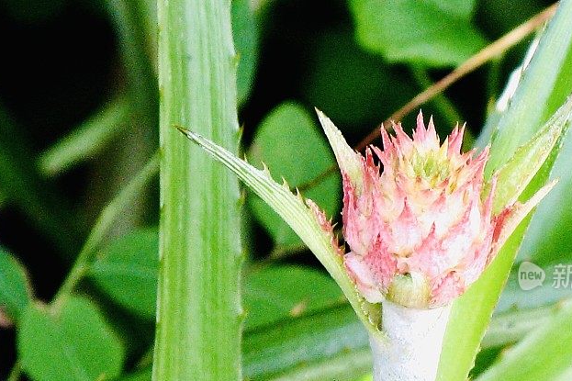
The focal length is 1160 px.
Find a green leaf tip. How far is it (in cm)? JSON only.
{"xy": [297, 221], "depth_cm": 36.2}
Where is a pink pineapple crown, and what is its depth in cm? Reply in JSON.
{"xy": [420, 215], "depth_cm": 34.9}
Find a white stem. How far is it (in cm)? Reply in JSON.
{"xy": [403, 376], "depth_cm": 39.5}
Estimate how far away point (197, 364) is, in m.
0.45
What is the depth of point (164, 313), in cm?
45.0
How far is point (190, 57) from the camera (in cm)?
47.4
